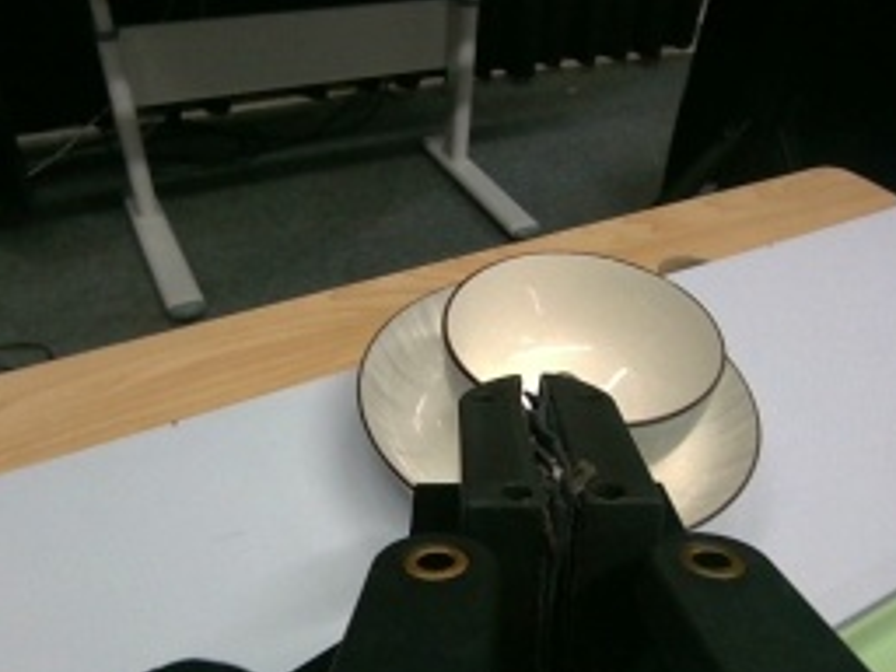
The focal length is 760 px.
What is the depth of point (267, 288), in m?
1.521
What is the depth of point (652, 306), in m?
0.339
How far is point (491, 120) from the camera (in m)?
2.144
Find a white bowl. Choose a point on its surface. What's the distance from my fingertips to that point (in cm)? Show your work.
Where the fingertips would meet: at (526, 430), depth ~ 11.2 cm
White bowl: at (554, 313), depth ~ 35.1 cm
Forward = object depth - fingertip depth = 35.1 - 11.2 = 23.9 cm
Right of the fingertips ~ 3.4 cm
Down from the fingertips ~ -5.0 cm
Straight-line distance = sqrt(forward**2 + right**2 + down**2) = sqrt(23.9**2 + 3.4**2 + (-5.0)**2) = 24.7 cm
